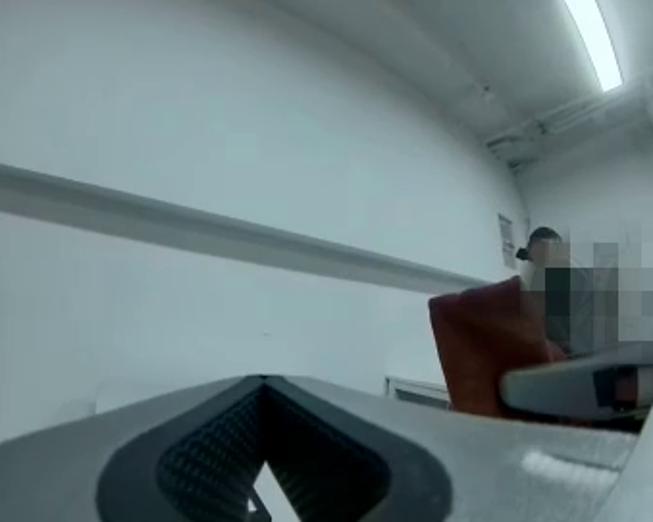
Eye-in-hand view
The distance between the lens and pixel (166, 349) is 104 centimetres.
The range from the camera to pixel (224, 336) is 121 centimetres.
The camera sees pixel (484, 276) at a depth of 257 centimetres.
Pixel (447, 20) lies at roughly 172 centimetres from the camera.
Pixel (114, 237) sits 97 centimetres from the camera.
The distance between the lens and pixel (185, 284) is 113 centimetres.
